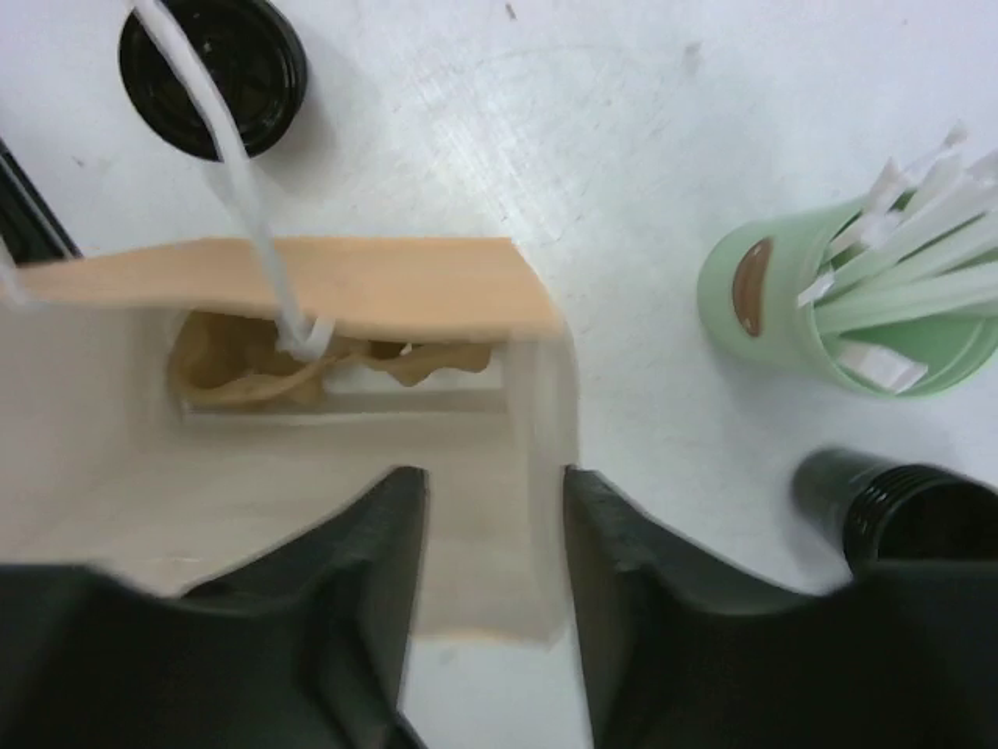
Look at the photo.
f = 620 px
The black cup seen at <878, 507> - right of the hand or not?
Yes.

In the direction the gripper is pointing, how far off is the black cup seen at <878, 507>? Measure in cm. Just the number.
8.5

